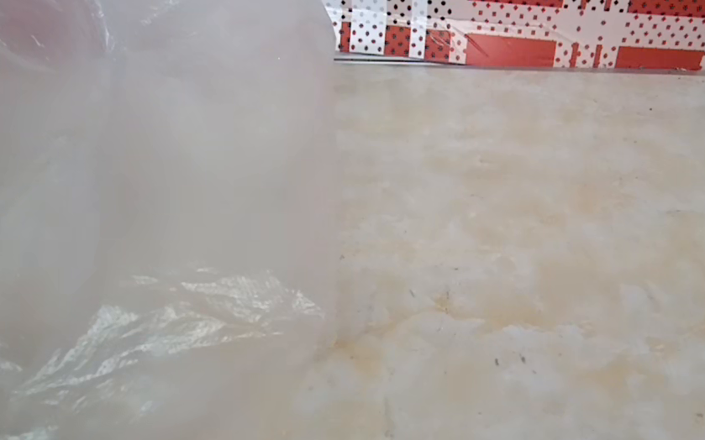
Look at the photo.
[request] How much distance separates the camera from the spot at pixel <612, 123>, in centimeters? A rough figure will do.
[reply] Somewhere near 35 cm.
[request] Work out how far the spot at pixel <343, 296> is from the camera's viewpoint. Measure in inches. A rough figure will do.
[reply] Roughly 10 in from the viewpoint.
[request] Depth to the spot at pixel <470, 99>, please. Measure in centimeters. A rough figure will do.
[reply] 38 cm.
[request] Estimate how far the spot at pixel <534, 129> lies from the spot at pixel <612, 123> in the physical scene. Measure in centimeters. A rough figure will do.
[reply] I get 5 cm.
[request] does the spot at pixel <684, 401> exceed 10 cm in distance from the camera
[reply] yes
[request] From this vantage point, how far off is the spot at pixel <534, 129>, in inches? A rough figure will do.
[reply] About 14 in.
